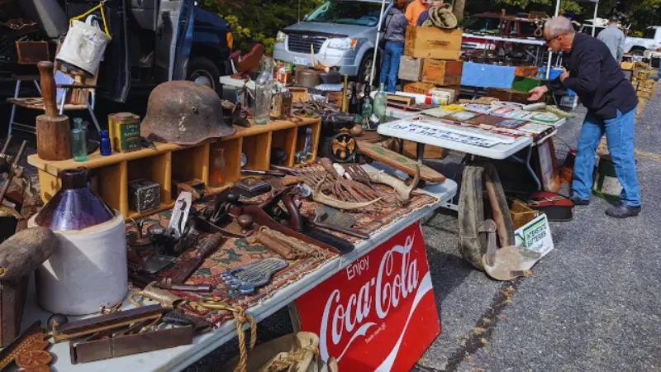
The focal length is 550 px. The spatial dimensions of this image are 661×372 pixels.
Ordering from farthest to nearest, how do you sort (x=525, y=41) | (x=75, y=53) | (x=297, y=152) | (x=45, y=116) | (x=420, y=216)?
(x=525, y=41) → (x=75, y=53) → (x=297, y=152) → (x=420, y=216) → (x=45, y=116)

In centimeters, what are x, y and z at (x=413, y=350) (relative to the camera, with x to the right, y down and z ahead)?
(49, 96, 322)

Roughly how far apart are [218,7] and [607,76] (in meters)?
9.07

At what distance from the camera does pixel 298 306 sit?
2.42 m

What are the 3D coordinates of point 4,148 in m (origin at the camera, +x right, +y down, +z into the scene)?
(-1.57, -0.18, 2.64)

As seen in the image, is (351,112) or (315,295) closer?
(315,295)

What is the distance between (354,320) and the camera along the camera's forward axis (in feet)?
9.28

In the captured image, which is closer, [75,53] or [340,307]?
[340,307]

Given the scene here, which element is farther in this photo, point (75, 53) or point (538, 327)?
point (75, 53)

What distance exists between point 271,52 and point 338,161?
9865 millimetres

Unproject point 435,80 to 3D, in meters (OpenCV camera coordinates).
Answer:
(1.56, -1.56, 8.11)

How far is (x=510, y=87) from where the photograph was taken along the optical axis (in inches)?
444

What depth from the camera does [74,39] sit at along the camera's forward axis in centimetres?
448

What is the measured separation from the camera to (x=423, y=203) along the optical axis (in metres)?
3.20

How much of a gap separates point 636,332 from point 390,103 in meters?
3.26

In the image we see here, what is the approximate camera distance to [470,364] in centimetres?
328

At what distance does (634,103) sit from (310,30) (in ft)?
22.6

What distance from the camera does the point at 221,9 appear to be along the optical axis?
492 inches

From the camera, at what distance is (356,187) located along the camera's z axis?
330 cm

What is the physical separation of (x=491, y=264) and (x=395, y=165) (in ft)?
4.36

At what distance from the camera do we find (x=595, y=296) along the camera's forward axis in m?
4.23

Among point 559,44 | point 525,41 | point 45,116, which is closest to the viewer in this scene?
point 45,116

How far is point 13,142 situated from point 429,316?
213 inches
